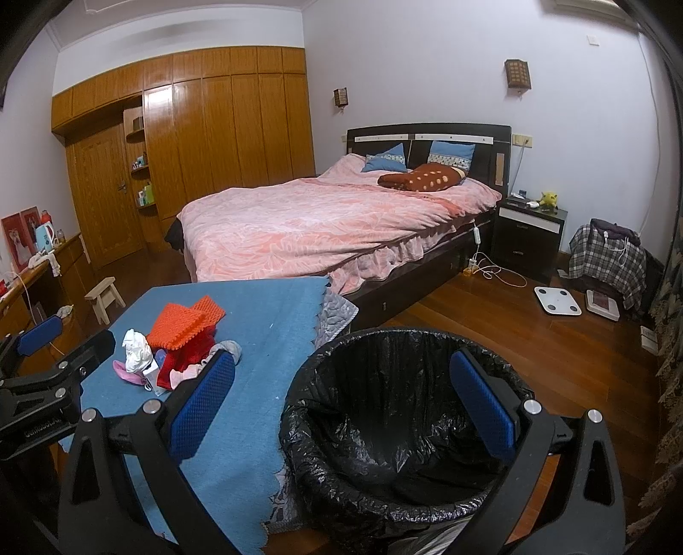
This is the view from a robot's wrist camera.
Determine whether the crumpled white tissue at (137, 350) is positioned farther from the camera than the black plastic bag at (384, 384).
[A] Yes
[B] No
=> [B] No
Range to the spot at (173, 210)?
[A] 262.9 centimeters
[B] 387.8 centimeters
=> [A] 262.9 centimeters
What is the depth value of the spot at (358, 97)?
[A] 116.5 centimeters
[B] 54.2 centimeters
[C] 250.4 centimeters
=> [C] 250.4 centimeters
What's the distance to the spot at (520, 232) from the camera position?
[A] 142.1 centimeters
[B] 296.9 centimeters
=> [A] 142.1 centimeters
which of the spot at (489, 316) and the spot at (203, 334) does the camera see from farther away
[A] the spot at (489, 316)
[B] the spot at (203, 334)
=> [A] the spot at (489, 316)
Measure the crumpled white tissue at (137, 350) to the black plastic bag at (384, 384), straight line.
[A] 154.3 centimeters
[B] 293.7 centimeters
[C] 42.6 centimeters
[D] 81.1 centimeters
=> [C] 42.6 centimeters
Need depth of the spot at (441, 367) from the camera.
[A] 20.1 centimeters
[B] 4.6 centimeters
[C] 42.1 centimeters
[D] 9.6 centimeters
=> [C] 42.1 centimeters
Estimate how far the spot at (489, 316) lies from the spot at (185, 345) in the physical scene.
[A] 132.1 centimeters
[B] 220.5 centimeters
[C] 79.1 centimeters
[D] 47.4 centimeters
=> [A] 132.1 centimeters
